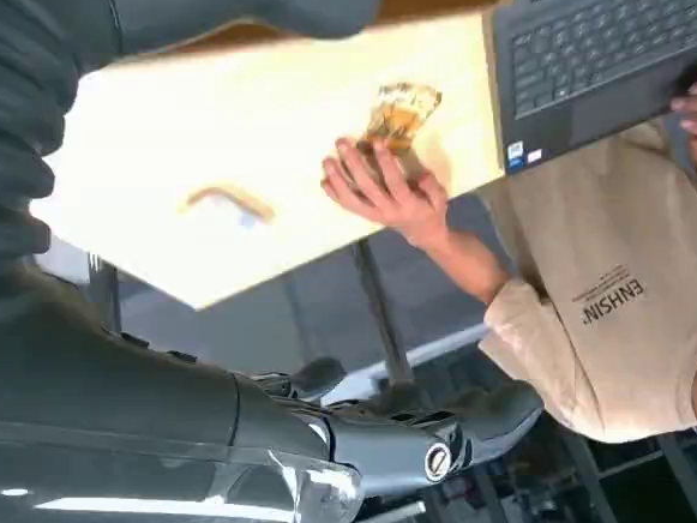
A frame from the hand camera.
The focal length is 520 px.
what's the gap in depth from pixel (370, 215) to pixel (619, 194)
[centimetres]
21.4 cm.
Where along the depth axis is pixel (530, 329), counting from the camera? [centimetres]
74.1 cm.
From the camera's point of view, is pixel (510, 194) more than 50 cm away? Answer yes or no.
Yes.
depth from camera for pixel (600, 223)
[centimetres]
75.3 cm.
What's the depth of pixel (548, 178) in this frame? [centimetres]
80.5 cm.
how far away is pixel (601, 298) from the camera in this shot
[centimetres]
72.4 cm.
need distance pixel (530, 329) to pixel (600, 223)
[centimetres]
19.4 cm.
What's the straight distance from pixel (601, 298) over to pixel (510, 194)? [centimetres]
22.6 cm.
